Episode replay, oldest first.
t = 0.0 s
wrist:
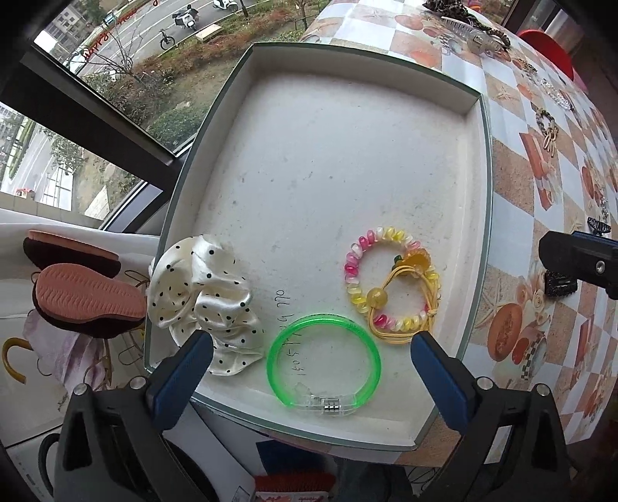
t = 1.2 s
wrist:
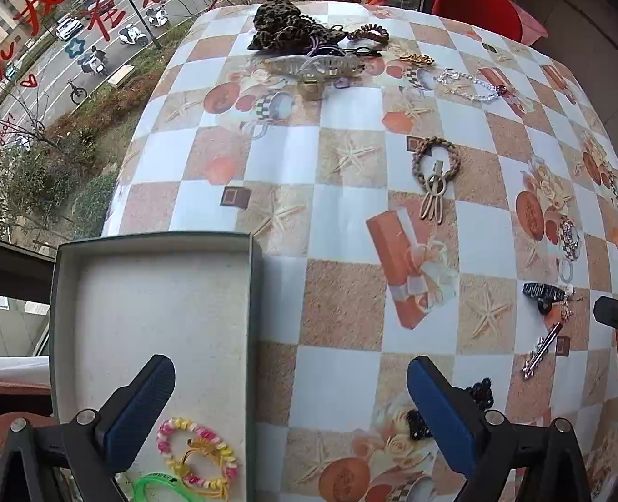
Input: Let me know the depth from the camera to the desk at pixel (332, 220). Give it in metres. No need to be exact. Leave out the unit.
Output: 0.23
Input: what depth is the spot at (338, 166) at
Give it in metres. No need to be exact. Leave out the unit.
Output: 0.25
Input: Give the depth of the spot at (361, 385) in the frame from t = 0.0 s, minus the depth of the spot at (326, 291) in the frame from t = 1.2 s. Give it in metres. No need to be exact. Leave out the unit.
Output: -0.06
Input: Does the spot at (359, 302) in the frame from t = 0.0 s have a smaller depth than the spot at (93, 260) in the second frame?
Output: yep
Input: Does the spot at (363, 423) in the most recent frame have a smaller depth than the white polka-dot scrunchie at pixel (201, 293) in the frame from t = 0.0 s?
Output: nope
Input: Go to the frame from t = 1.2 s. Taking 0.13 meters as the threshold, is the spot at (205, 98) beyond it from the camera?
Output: yep
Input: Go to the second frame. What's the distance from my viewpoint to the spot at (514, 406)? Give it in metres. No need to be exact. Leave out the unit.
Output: 0.18
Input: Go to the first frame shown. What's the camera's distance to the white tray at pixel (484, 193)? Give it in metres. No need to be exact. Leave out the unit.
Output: 0.13
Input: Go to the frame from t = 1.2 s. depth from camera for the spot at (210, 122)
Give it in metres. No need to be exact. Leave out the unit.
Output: 0.27
